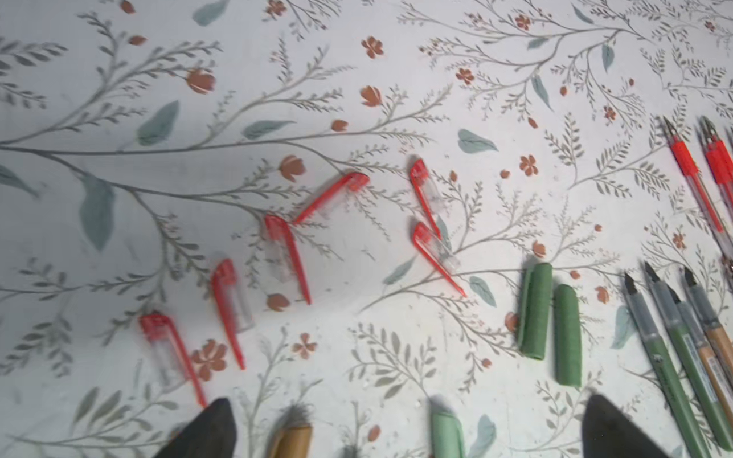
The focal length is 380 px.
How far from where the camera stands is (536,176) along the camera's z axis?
0.900ft

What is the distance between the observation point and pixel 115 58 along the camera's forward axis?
0.758 ft

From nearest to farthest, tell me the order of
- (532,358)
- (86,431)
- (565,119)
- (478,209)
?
(86,431), (532,358), (478,209), (565,119)

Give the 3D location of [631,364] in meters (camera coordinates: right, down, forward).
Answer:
(0.183, 0.086, 0.252)

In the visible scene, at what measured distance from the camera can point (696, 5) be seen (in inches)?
15.01

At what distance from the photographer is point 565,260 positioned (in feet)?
0.86

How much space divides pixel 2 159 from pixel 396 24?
0.24 metres

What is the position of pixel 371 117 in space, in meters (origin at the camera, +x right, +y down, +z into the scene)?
(0.004, -0.072, 0.257)

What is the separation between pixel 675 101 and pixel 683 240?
0.14 m

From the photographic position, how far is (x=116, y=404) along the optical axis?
19.2 cm

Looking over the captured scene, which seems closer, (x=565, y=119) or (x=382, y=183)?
(x=382, y=183)

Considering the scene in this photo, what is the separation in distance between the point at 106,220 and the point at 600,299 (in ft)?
1.00

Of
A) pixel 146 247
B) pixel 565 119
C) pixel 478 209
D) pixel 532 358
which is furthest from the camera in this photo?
pixel 565 119

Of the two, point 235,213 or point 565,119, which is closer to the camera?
point 235,213

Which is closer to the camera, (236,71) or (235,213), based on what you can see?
(235,213)

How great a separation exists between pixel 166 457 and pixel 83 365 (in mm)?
143

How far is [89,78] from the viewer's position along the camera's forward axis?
225mm

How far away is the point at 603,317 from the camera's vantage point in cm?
25.7

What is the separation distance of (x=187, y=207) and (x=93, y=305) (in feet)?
0.19

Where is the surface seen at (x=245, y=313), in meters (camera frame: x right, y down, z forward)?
(-0.060, 0.039, 0.208)

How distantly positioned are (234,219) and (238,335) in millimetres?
59

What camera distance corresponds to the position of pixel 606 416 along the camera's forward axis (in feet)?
0.27

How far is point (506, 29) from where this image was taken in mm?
306
